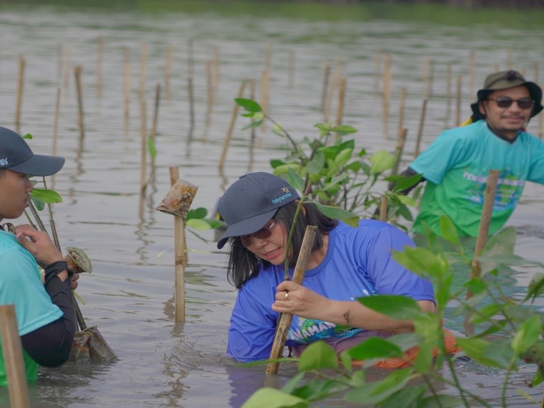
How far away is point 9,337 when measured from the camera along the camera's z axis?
281cm

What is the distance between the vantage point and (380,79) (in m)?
21.2

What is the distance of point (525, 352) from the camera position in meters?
2.92

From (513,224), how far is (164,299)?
4403mm

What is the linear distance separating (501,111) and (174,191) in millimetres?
3289

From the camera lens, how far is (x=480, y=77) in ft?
71.4

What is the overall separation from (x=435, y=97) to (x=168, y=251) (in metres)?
12.5

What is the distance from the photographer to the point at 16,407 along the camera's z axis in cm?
293

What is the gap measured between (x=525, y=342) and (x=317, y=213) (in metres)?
1.88

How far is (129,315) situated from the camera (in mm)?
6066

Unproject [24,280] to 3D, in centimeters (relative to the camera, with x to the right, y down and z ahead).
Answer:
(-94, 29, 341)

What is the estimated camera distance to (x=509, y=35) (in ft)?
108

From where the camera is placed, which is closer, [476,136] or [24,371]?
[24,371]

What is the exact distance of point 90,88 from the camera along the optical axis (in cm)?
1820

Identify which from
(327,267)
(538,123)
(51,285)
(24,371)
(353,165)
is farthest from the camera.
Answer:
(538,123)

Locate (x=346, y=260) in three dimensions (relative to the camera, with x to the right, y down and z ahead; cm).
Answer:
(36, 27, 442)

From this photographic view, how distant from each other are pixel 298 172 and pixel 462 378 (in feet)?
7.87

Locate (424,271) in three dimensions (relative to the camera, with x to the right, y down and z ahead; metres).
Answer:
(0.44, 0.19, 2.65)

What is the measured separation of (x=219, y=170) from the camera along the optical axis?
1133cm

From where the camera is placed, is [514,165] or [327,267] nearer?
[327,267]

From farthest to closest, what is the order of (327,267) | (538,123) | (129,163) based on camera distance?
(538,123) > (129,163) > (327,267)

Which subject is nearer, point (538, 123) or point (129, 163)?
point (129, 163)

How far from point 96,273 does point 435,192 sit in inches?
110
